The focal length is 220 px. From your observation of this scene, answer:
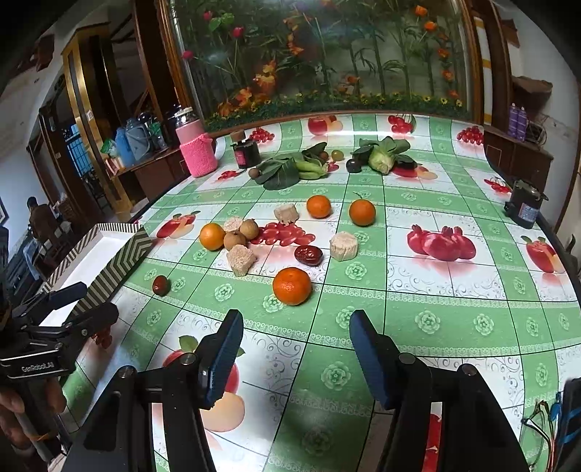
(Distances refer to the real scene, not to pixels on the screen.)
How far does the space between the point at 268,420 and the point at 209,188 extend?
43.6cm

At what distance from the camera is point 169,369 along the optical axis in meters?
0.066

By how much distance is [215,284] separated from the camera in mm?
230

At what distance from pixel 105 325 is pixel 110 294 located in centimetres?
16.7

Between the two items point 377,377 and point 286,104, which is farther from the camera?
point 286,104

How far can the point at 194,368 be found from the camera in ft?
0.226

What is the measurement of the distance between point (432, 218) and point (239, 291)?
0.250 m

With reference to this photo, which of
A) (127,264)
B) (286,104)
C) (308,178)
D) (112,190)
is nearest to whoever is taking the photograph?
(127,264)

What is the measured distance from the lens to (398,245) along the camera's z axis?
0.222 metres

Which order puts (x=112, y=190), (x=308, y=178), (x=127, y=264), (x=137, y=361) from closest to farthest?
(x=137, y=361) → (x=127, y=264) → (x=308, y=178) → (x=112, y=190)

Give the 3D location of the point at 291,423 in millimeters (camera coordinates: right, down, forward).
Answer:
(-1, 110, 120)

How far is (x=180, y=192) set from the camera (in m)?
0.468

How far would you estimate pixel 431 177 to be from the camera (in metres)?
0.324

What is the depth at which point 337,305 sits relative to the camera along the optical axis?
0.186 meters

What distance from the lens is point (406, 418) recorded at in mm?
45

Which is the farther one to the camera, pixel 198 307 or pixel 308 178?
pixel 308 178

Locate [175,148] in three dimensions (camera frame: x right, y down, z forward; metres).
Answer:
(-0.801, -0.760, 1.259)

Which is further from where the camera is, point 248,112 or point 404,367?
point 248,112

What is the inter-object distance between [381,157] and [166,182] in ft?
5.015

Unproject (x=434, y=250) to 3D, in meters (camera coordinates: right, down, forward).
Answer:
(0.154, -0.009, 0.208)

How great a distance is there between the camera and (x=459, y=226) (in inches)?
8.86

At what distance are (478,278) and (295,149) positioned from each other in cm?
49.3

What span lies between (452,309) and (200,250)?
295mm
